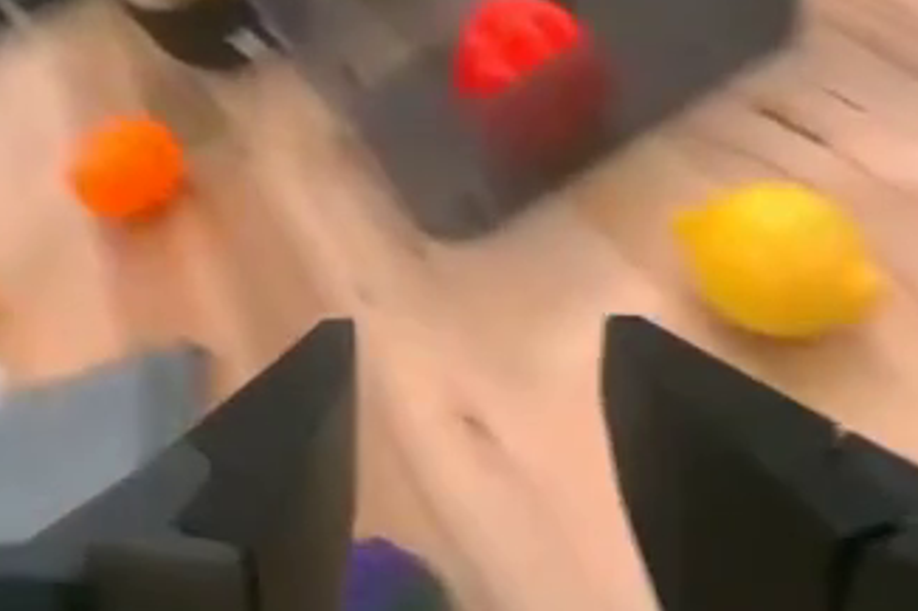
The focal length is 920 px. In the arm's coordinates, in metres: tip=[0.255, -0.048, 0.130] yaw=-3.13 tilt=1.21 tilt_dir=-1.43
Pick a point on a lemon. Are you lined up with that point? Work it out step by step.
Lemon: pixel (770, 240)
Spot straight below the gripper: below the image
Offset right in the image ≈ 0.059 m
Offset up in the image ≈ 0.106 m
Image right, in the arm's axes = (cos(yaw), sin(yaw)) = (cos(-3.13), sin(-3.13)) = (-1.000, -0.012)
Image up, in the arm's axes = (-sin(yaw), cos(yaw)) = (0.012, -1.000)
Move = offset right × image right + offset up × image up = 0.059 × (-1.000, -0.012) + 0.106 × (0.012, -1.000) = (-0.058, -0.107) m
Goal = tip + move = (0.255, -0.048) + (-0.058, -0.107) = (0.197, -0.155) m
Length of the move = √((-0.058)² + (-0.107)²) = 0.122 m
Lined up (within 0.02 m)? 0.122 ≥ 0.02, so no
